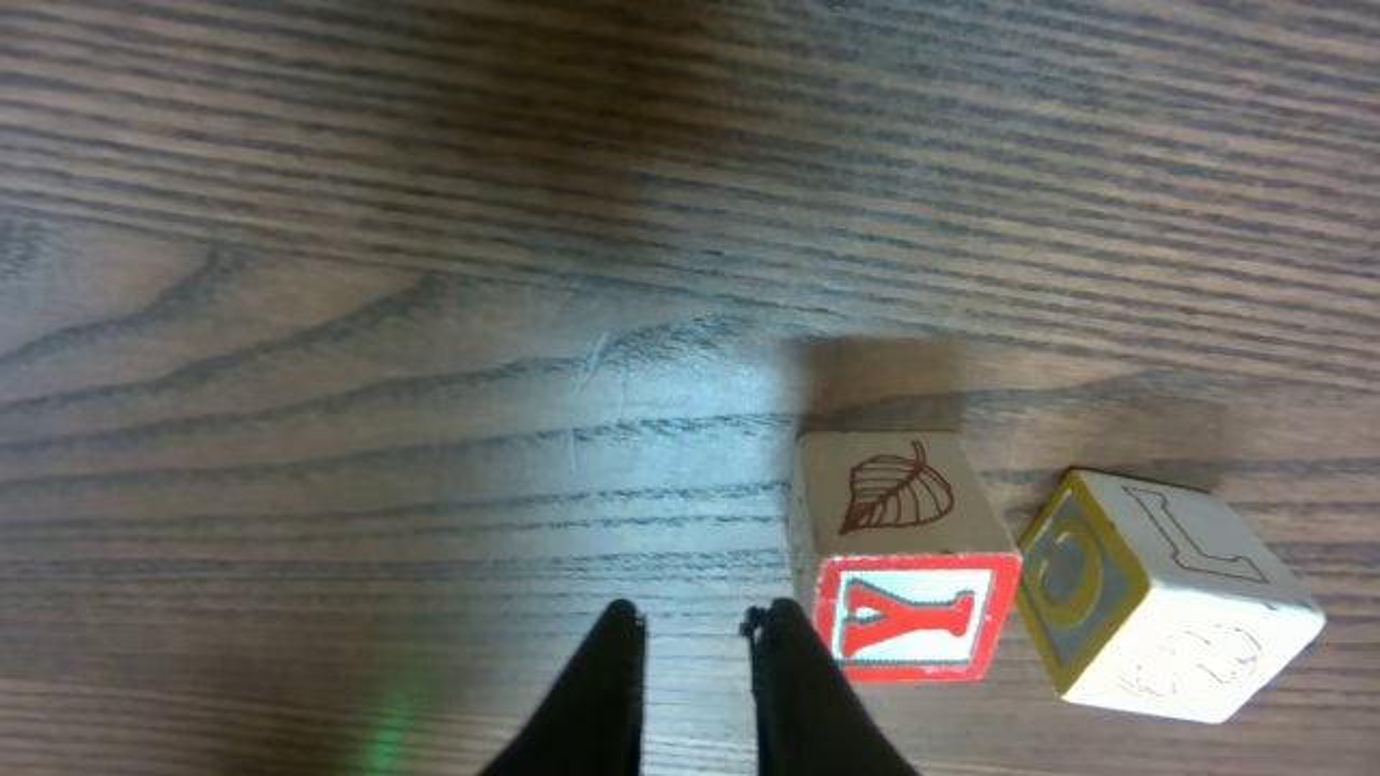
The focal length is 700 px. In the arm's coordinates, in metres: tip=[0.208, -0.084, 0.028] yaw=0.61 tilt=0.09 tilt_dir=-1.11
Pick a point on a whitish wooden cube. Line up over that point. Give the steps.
Whitish wooden cube: pixel (1171, 615)
Where the gripper would land: (690, 460)
Gap right in the image: about 0.074 m
Gap up in the image: about -0.006 m
Image right, in the arm's axes = (cos(yaw), sin(yaw)) = (cos(0.61), sin(0.61)) = (0.820, 0.573)
Image up, in the arm's axes = (-sin(yaw), cos(yaw)) = (-0.573, 0.820)
Move = gap right * image right + gap up * image up = 0.074 * (0.820, 0.573) + (-0.006) * (-0.573, 0.820) = (0.064, 0.037) m
Goal = tip + move = (0.208, -0.084) + (0.064, 0.037) = (0.272, -0.047) m
Distance to move = sqrt(0.064^2 + 0.037^2) = 0.074 m
Lined up to begin with (within 0.02 m)? 0.074 >= 0.02, so no
